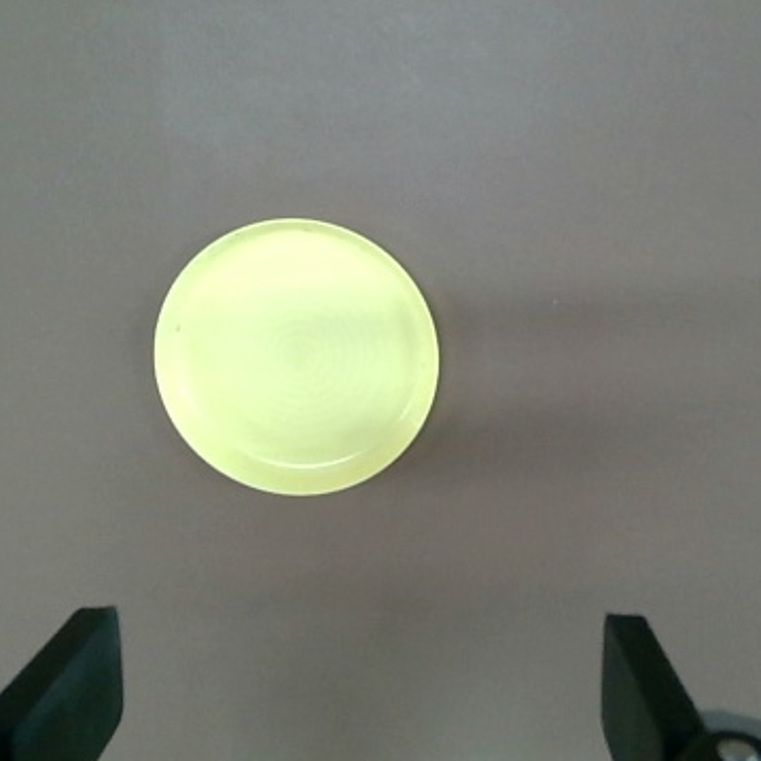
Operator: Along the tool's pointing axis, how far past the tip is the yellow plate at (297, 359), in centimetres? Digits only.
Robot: 39
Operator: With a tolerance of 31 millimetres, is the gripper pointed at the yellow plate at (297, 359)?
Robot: No.
